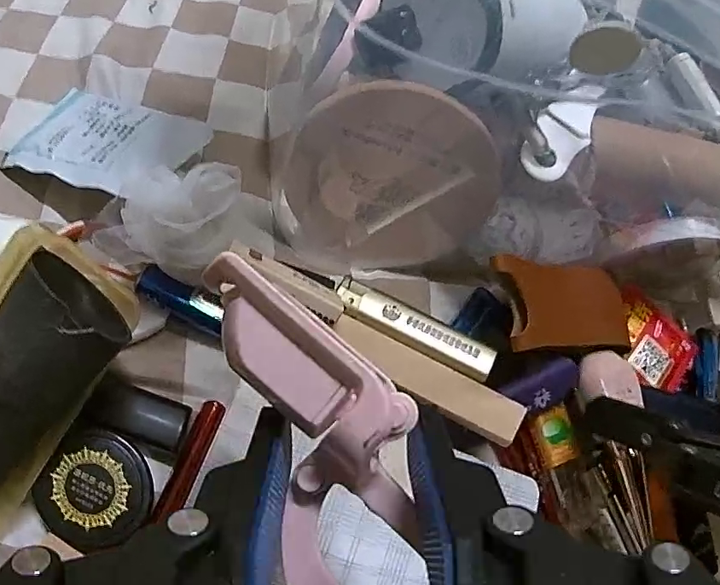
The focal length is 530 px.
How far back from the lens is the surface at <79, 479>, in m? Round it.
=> About 0.16 m.
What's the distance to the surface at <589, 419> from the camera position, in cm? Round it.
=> Approximately 22 cm.
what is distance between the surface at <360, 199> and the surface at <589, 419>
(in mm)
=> That's roughly 144 mm.
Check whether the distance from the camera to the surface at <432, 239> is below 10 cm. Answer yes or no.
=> no
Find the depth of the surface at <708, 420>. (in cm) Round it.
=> Its depth is about 20 cm.
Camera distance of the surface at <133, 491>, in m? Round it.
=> The depth is 0.17 m.
